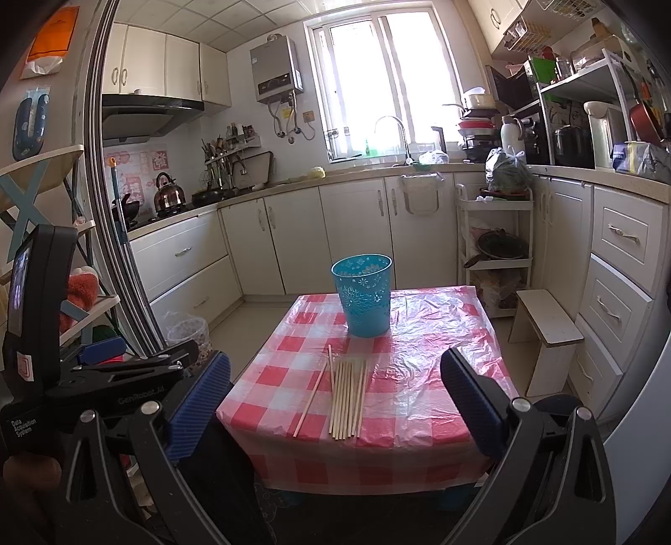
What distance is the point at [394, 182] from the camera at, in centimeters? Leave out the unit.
126.6
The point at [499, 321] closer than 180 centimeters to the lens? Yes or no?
Yes
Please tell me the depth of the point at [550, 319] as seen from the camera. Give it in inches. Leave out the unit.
26.8
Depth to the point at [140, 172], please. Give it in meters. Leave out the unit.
1.398
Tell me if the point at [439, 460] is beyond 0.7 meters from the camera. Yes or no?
No
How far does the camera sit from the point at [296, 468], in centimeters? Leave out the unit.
35.4
